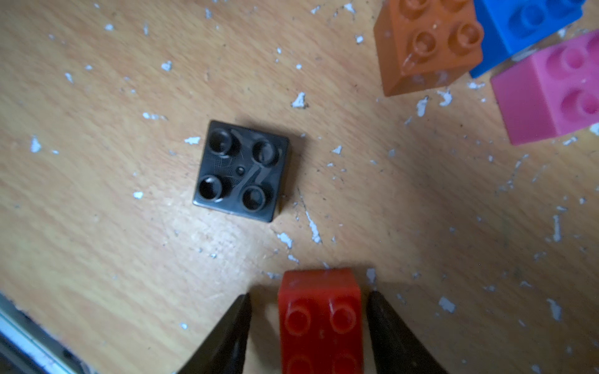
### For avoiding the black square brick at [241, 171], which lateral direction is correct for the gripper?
right

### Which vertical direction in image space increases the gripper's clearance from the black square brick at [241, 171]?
down

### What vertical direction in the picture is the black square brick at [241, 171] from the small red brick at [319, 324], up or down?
up

